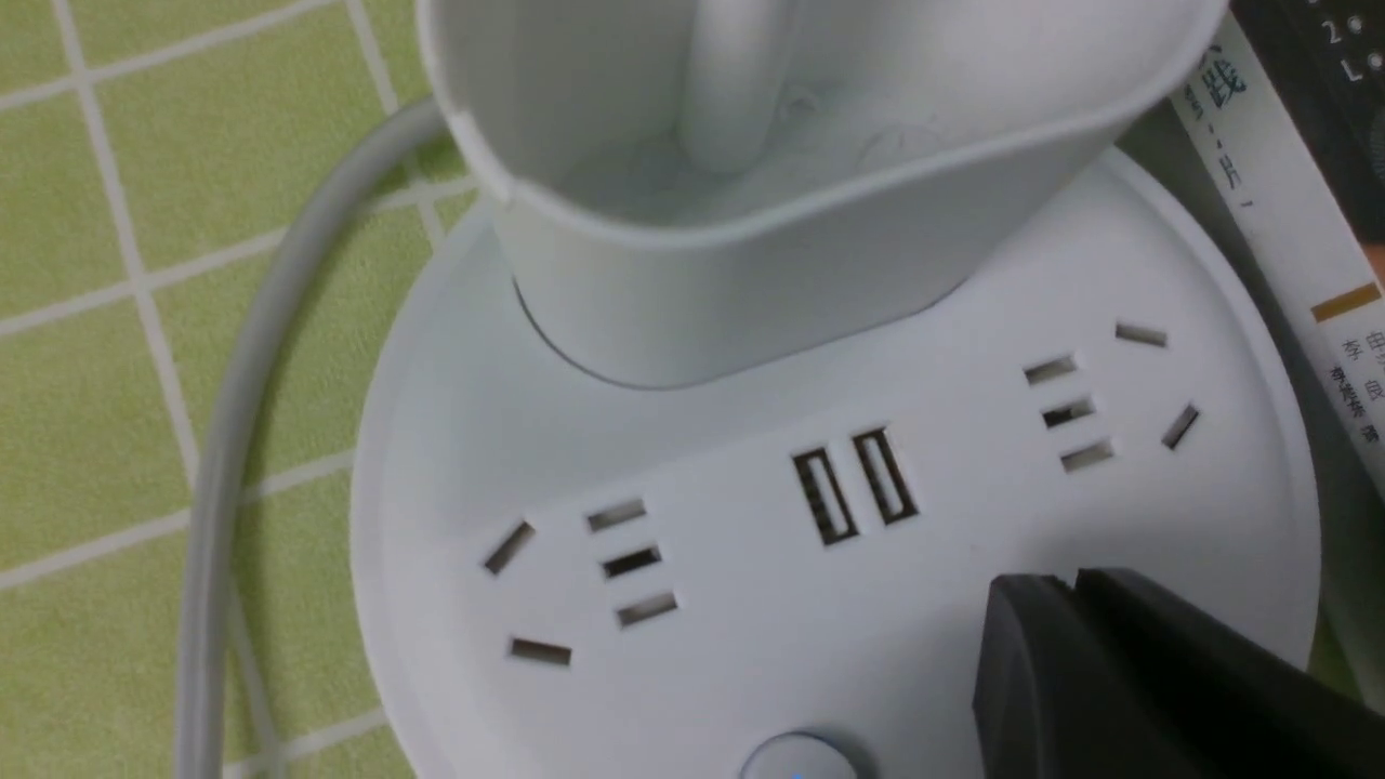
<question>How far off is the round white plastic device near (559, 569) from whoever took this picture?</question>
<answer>12.5 centimeters</answer>
